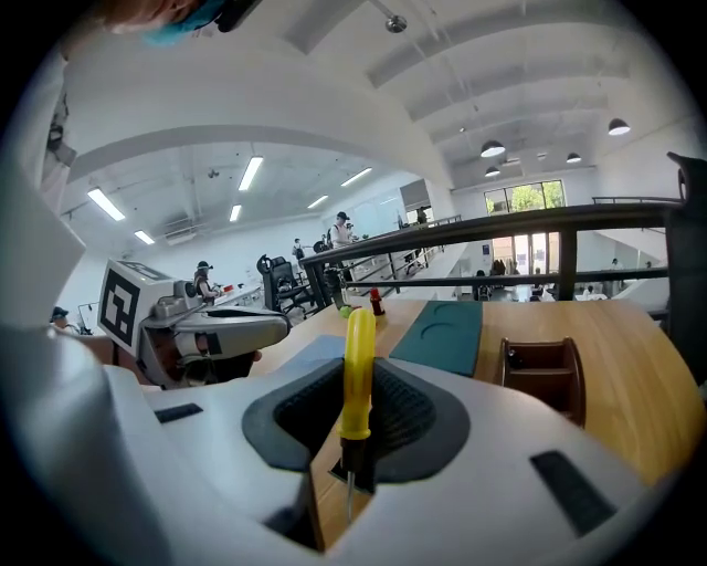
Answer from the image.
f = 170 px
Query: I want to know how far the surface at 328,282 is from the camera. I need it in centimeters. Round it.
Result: 74 cm.
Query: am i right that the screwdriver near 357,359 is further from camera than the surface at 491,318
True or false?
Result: False.
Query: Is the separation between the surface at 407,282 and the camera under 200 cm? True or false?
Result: True.
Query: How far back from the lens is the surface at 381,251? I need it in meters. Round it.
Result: 0.83 m.
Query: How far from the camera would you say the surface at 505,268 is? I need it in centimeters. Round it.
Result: 515 cm.
